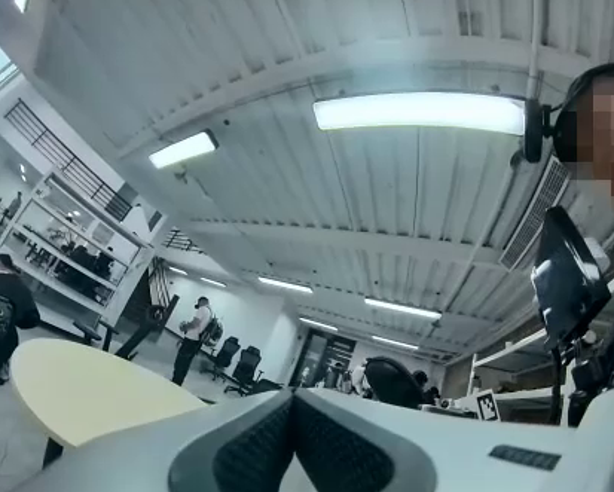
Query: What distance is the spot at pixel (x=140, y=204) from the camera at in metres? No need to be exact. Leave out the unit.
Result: 7.8
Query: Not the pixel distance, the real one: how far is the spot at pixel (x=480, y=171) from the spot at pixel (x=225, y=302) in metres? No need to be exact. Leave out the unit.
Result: 5.7
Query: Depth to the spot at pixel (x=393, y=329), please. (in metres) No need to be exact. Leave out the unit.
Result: 5.0
